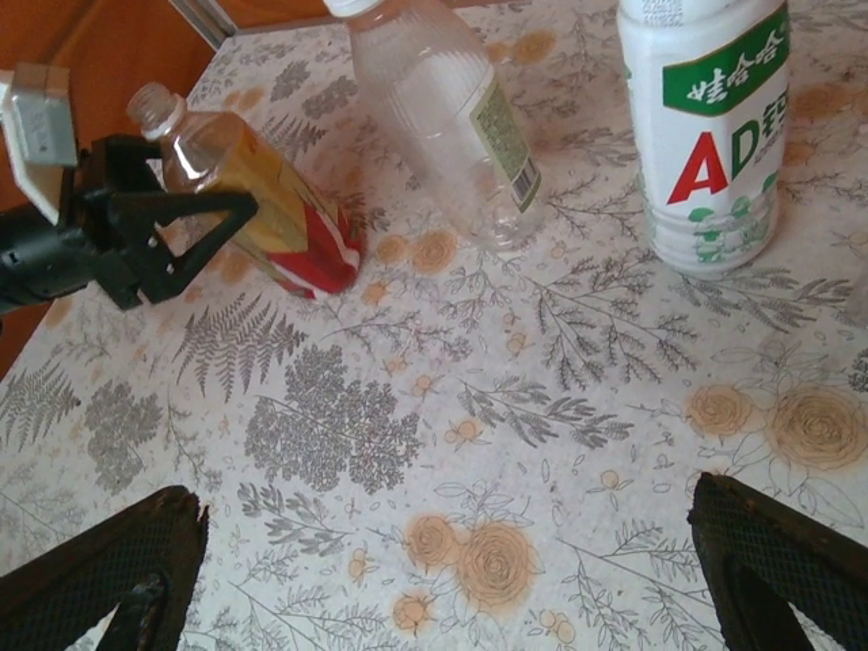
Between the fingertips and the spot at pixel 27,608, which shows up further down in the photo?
the spot at pixel 27,608

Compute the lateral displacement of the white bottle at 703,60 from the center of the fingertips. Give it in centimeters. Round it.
9 cm right

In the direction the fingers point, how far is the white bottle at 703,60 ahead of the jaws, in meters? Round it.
0.13 m

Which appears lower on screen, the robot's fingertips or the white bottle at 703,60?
the robot's fingertips

